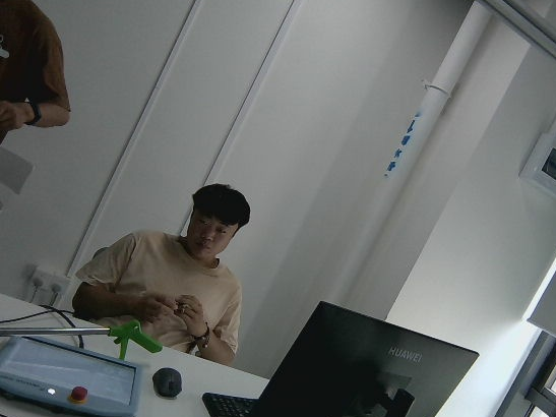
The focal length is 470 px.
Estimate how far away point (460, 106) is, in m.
2.436
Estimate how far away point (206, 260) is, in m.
1.760
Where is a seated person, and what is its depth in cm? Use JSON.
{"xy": [177, 288], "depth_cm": 168.3}
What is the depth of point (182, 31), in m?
2.329
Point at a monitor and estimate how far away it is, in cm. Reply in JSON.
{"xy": [346, 383], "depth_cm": 96.4}
